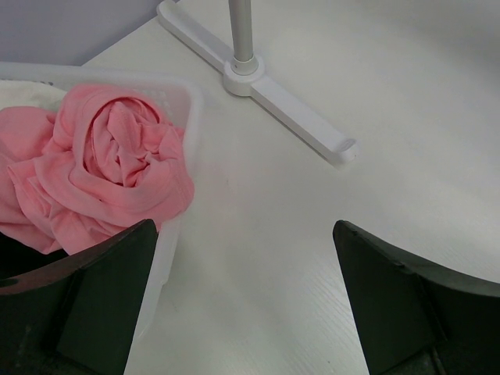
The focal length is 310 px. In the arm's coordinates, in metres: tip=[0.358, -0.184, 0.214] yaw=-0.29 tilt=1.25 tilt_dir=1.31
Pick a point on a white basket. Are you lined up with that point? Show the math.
White basket: at (181, 99)
Going straight down, the gripper lands at: (268, 275)
Offset right in the picture ≈ -0.082 m
Offset up in the picture ≈ 0.166 m
Picture right, in the arm's axes = (cos(yaw), sin(yaw)) = (cos(-0.29), sin(-0.29)) = (0.958, -0.286)
Picture up, in the arm's axes = (-sin(yaw), cos(yaw)) = (0.286, 0.958)
Move = offset right × picture right + offset up × picture up = -0.082 × (0.958, -0.286) + 0.166 × (0.286, 0.958) = (-0.031, 0.182) m
Goal = tip + move = (0.358, -0.184) + (-0.031, 0.182) = (0.327, -0.002) m
Distance to move = √((-0.031)² + 0.182²) = 0.185 m
Lined up (within 0.02 m)? 0.185 ≥ 0.02, so no
